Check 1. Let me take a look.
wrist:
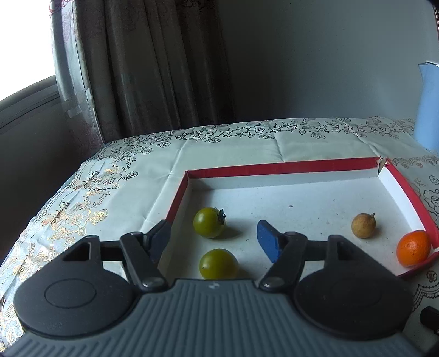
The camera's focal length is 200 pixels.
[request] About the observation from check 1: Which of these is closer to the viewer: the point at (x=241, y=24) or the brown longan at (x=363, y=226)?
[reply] Comparing how far the point at (x=241, y=24) and the brown longan at (x=363, y=226) are from the camera, the nearer is the brown longan at (x=363, y=226).
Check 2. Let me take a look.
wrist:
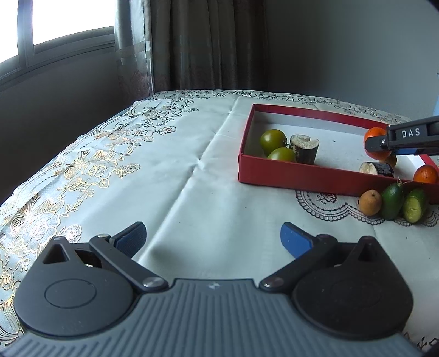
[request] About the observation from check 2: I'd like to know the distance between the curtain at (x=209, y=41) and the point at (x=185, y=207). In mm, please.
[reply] Measured in 3D, the distance from the curtain at (x=209, y=41) to the point at (x=185, y=207) is 783 mm.
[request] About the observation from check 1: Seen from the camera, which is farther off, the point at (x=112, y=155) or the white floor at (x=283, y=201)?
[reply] Of the point at (x=112, y=155) and the white floor at (x=283, y=201), the one with the larger depth is the point at (x=112, y=155).
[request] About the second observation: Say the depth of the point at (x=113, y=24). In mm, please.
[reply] The camera sees the point at (x=113, y=24) at a depth of 572 mm.
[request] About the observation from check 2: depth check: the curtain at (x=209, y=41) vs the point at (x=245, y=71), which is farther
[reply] In terms of distance to the camera, between the curtain at (x=209, y=41) and the point at (x=245, y=71) the larger belongs to the point at (x=245, y=71).
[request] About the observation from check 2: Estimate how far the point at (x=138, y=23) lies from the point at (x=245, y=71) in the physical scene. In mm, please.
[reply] The estimated distance from the point at (x=138, y=23) to the point at (x=245, y=71) is 702 mm.
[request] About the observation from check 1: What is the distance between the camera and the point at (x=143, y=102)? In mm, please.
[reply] The z-distance from the camera to the point at (x=143, y=102) is 671 mm.
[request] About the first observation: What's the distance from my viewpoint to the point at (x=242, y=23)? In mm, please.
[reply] The depth of the point at (x=242, y=23) is 902 mm.
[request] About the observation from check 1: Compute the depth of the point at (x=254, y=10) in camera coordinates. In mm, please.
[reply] The scene depth at the point at (x=254, y=10) is 827 mm.
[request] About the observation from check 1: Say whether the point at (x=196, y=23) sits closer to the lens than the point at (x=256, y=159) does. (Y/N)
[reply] N.
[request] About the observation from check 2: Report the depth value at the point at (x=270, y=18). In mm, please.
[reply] The point at (x=270, y=18) sits 957 mm from the camera.
